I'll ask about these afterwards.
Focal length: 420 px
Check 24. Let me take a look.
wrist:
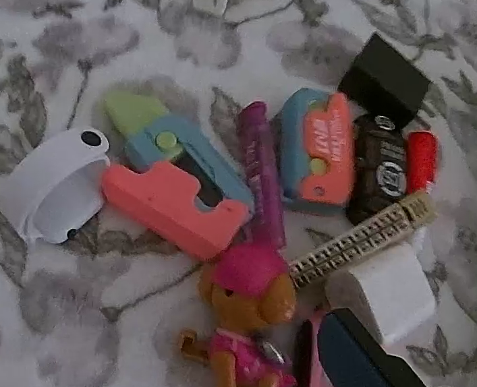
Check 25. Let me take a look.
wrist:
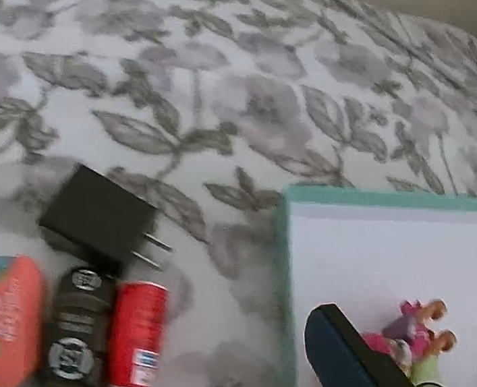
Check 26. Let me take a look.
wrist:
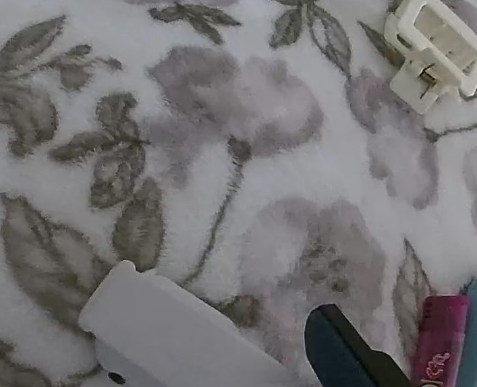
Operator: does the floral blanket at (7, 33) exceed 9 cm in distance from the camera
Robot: yes
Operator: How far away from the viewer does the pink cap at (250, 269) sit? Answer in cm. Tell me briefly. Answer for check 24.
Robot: 17.6 cm from the camera.
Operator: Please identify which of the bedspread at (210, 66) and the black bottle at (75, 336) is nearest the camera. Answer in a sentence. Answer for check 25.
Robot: It looks like the black bottle is nearer.
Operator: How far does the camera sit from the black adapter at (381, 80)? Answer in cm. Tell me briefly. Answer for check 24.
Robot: About 23.5 cm.
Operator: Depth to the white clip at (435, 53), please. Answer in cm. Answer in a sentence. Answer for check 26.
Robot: The depth is 16.4 cm.
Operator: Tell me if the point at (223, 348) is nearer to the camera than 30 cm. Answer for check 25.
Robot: yes
